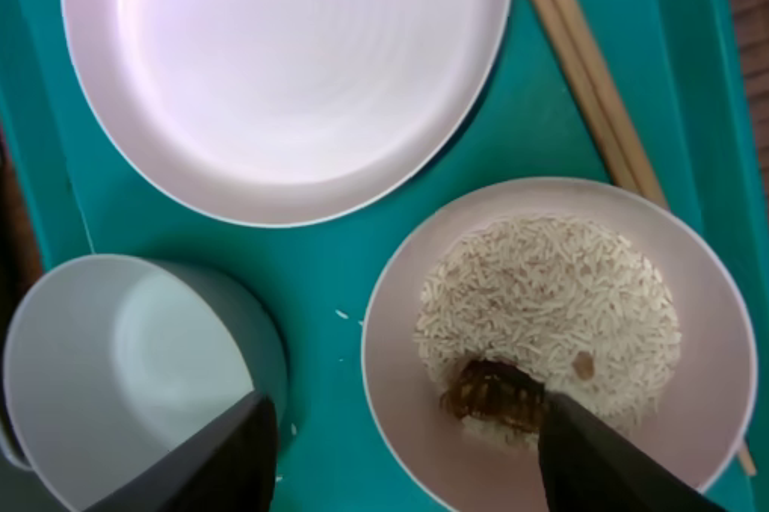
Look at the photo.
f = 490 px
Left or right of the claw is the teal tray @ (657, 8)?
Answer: Right.
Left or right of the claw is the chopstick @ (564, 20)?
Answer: Right.
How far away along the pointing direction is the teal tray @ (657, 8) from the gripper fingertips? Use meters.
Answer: Approx. 0.12 m.
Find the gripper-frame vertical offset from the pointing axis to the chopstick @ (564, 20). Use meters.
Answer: 0.07 m up.
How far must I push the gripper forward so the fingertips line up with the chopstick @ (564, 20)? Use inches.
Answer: Approx. 5 in.
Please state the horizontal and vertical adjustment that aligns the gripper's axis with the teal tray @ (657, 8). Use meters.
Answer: 0.09 m to the right; 0.07 m up.
